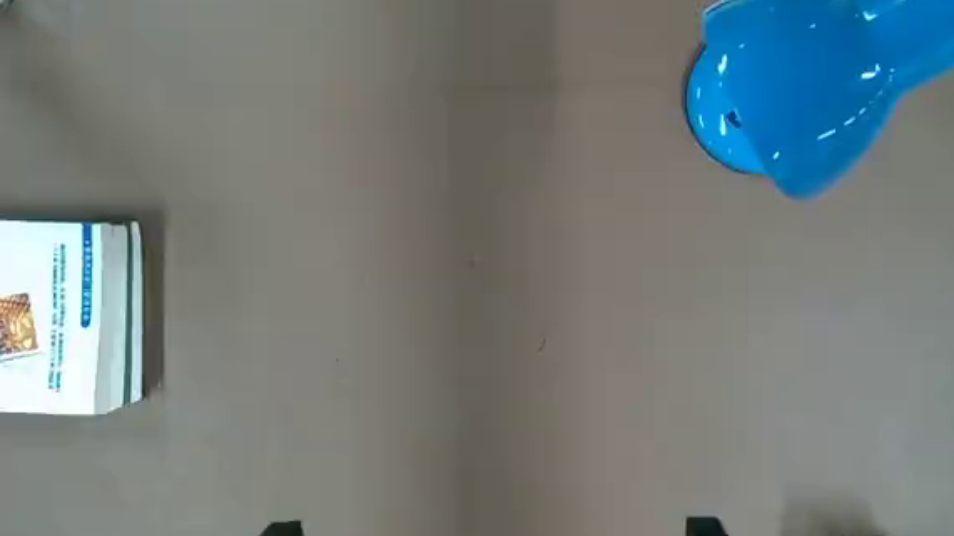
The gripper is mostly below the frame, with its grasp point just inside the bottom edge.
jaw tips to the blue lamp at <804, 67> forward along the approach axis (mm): 146
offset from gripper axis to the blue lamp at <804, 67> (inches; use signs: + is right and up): (5.0, 5.5)
